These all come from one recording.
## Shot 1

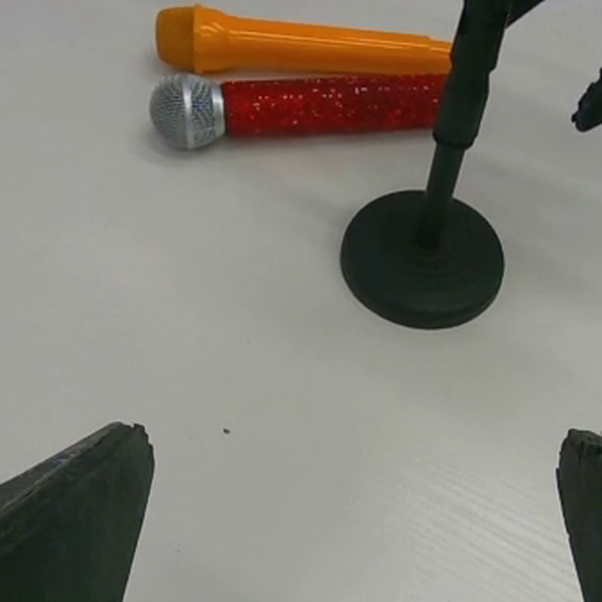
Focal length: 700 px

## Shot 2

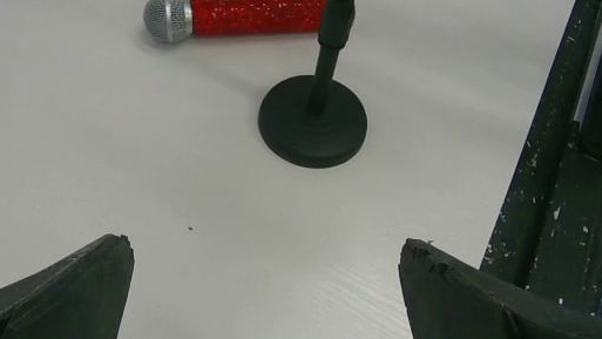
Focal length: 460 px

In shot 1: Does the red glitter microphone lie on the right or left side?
left

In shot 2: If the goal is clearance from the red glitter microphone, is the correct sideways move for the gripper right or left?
right

